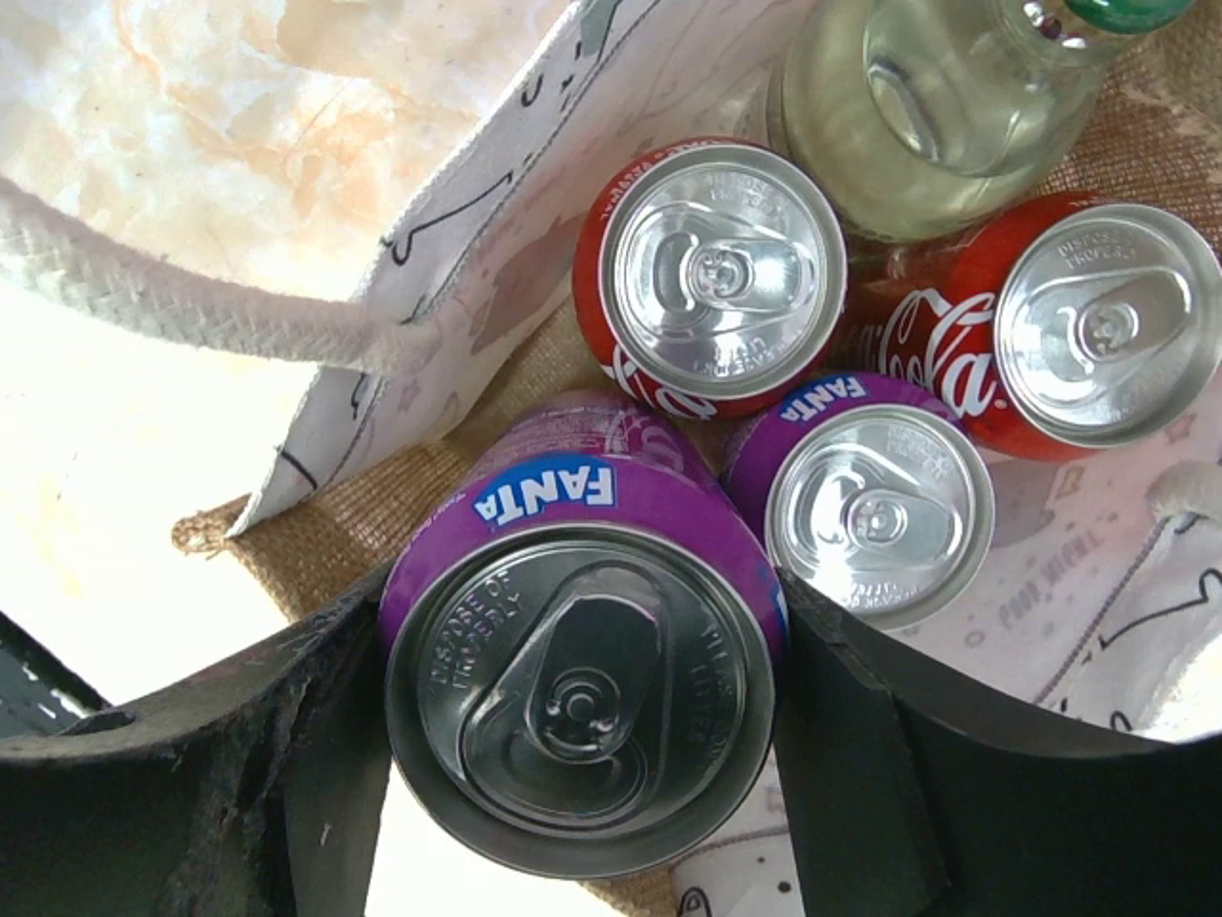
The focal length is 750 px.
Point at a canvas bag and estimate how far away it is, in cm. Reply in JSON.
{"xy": [468, 287], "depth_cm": 16.8}
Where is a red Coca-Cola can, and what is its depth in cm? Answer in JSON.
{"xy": [1062, 323], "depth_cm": 16.3}
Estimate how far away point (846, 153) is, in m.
0.162
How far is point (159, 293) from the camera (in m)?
0.092
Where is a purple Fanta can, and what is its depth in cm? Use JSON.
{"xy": [583, 612], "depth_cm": 9.8}
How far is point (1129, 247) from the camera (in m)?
0.161
